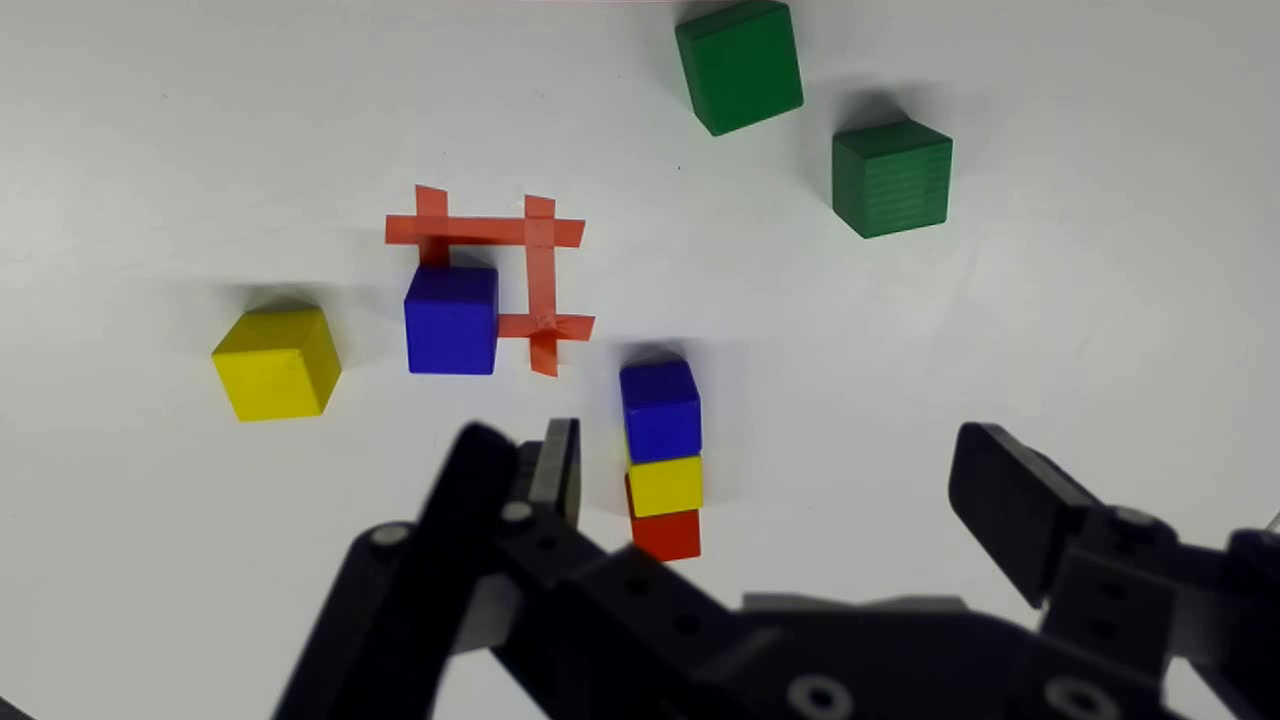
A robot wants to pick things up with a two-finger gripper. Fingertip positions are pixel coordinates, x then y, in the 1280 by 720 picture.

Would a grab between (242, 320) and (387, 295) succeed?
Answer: No

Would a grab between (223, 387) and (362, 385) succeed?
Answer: Yes

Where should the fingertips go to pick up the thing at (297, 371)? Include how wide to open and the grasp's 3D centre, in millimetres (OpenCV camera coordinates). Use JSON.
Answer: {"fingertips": [[213, 339], [340, 400]], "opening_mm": 81, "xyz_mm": [-220, 8, 431]}

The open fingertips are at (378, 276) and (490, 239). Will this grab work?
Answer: No

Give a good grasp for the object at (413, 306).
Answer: [[396, 312], [514, 317]]

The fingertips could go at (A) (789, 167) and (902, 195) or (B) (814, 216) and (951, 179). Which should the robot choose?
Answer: B

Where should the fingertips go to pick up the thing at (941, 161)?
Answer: [[816, 193], [954, 132]]

